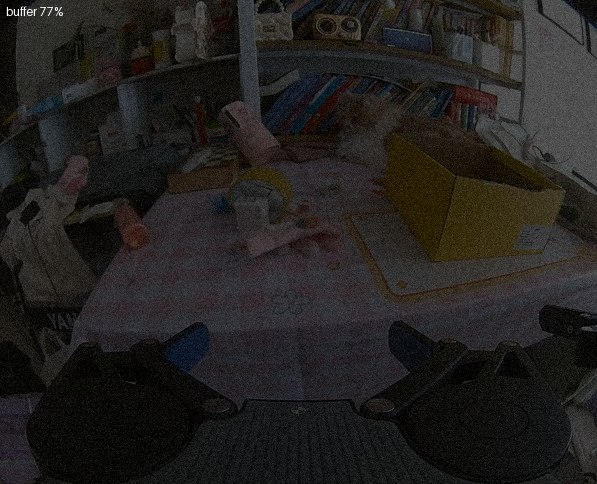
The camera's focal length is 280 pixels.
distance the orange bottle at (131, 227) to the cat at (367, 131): 22 in
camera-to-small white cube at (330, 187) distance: 19 in
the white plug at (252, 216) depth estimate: 15 in
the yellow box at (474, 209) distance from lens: 11 in
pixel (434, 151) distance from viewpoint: 17 in
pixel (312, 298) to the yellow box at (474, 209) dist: 9 in
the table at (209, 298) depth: 11 in
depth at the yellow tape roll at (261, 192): 15 in
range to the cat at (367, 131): 24 in
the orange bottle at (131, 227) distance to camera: 14 in
